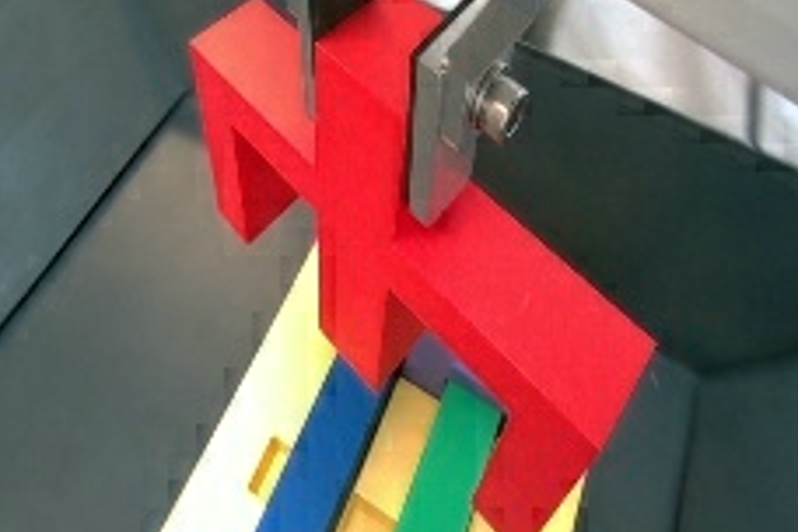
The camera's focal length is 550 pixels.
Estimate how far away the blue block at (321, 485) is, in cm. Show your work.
True span ≈ 3.9 cm
Endpoints: (286, 471), (348, 496)
Span in the image = sqrt((348 - 286)^2 + (496 - 471)^2) = 67 px
Distance from the camera = focal length * true span / span in the image = 550 * 3.9 / 67 = 32.0 cm
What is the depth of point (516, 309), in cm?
14.0
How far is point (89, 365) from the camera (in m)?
0.454
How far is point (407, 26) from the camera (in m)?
0.140
